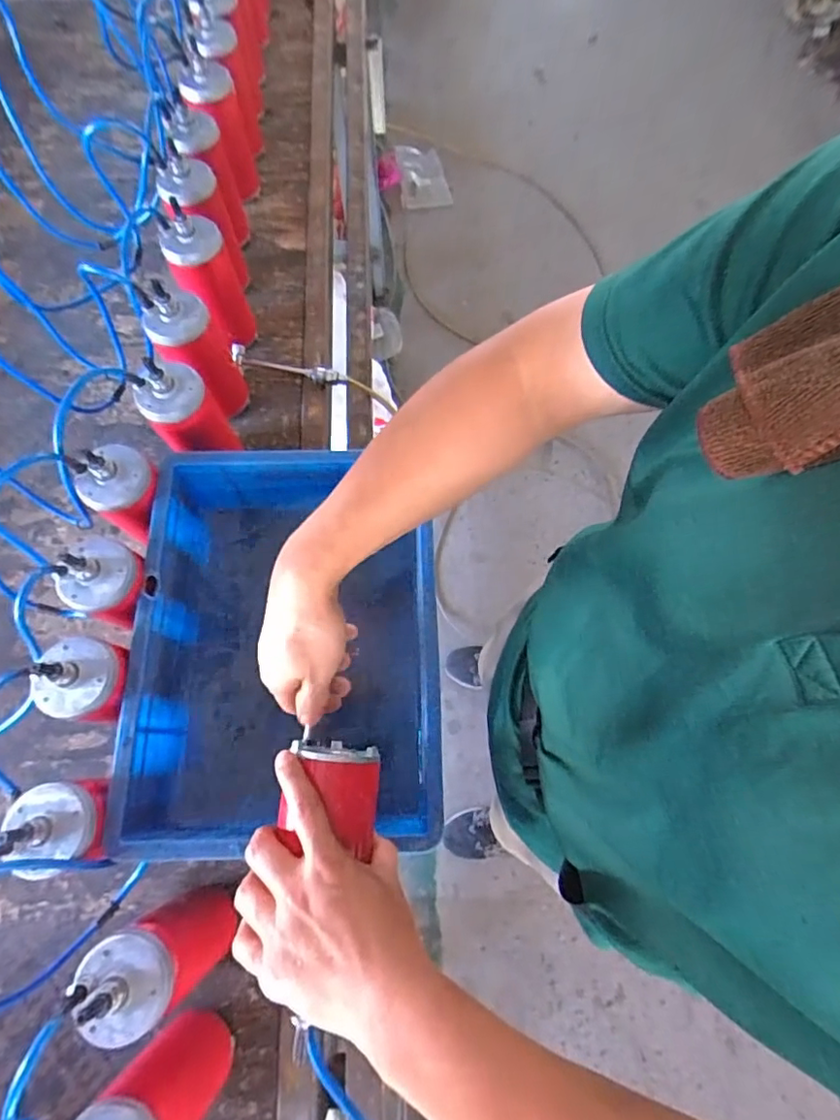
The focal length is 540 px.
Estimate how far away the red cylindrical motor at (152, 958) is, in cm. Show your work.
Edge pixels: (79, 1036), (226, 889)
True span ≈ 18.8 cm
Apparent span = √((226 - 79)² + (1036 - 889)²) = 208 px
Distance = focal length · true span / apparent span = 540 · 18.8 / 208 = 48.8 cm
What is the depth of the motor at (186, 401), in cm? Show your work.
Edge pixels: (148, 360), (211, 451)
True span ≈ 13.5 cm
Apparent span = √((211 - 148)² + (451 - 360)²) = 111 px
Distance = focal length · true span / apparent span = 540 · 13.5 / 111 = 65.7 cm
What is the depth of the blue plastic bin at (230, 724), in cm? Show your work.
Edge pixels: (235, 452), (235, 861)
True span ≈ 45.2 cm
Apparent span = 861 - 452 = 409 px
Distance = focal length · true span / apparent span = 540 · 45.2 / 409 = 59.7 cm
